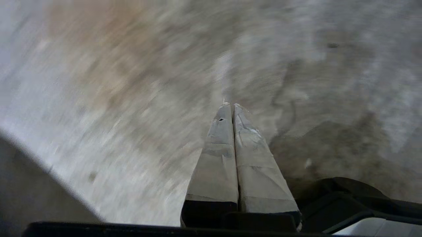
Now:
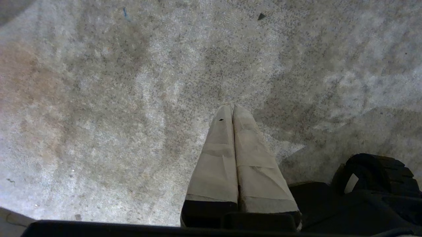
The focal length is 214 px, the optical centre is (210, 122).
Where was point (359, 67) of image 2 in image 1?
[344, 97]
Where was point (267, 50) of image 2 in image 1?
[272, 81]
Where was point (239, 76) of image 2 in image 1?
[249, 101]
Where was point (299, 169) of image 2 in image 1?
[301, 187]
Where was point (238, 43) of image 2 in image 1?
[249, 75]
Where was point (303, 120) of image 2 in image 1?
[303, 140]
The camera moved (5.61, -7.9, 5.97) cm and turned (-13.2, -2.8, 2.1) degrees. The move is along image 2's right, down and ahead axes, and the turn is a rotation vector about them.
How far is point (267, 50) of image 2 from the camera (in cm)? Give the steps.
Same point in image 1: (272, 81)
Lens distortion: small
Without the rotation = (272, 81) rotated by (13.2, 2.8, -2.1) degrees = (286, 23)
Shift in y = 23 - 50 = -27 px
Pixels from centre = 23 - 122 = -99 px
Depth = (focal length · move down - pixels from centre · move ahead) / shift = (214 · (-7.9) - (-99) · 5.97) / (-27) = (-1690.6 - (-591.03)) / (-27) = -1099.57 / (-27) = 40.7 cm
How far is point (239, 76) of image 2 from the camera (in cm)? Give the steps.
Same point in image 1: (249, 101)
Lens distortion: small
Without the rotation = (249, 101) rotated by (13.2, 2.8, -2.1) degrees = (261, 47)
Shift in y = 47 - 76 = -29 px
Pixels from centre = 47 - 122 = -75 px
Depth = (focal length · move down - pixels from centre · move ahead) / shift = (214 · (-7.9) - (-75) · 5.97) / (-29) = (-1690.6 - (-447.75)) / (-29) = -1242.85 / (-29) = 42.9 cm
